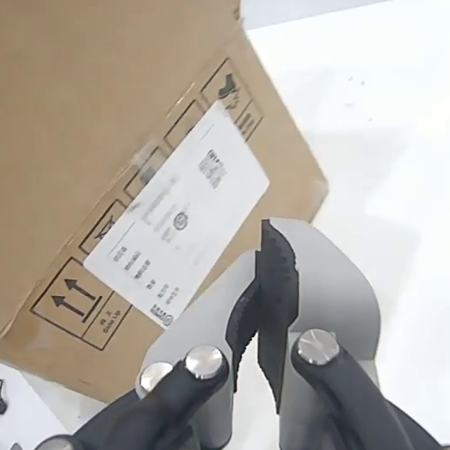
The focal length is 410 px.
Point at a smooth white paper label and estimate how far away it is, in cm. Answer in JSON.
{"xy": [160, 250], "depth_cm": 24.5}
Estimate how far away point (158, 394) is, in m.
0.079
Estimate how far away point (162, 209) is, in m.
0.238
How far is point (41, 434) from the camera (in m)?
1.206
